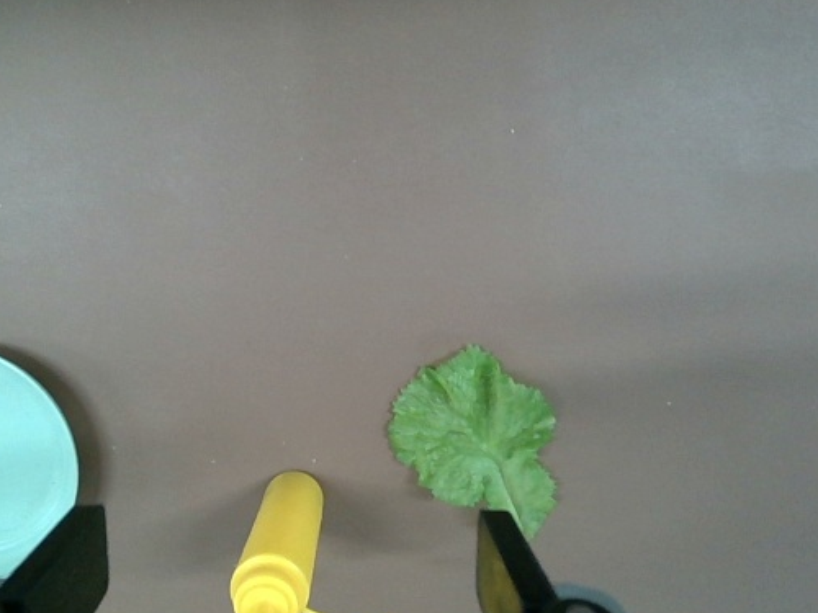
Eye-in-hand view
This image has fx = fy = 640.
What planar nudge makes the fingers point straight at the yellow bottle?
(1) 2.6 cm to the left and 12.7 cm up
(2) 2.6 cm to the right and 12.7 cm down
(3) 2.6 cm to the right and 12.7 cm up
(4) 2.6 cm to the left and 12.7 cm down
(4)
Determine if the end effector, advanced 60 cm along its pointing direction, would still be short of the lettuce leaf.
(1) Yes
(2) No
(2)
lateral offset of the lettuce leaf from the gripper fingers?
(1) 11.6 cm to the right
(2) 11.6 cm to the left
(1)
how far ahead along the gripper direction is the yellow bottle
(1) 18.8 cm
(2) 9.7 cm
(1)
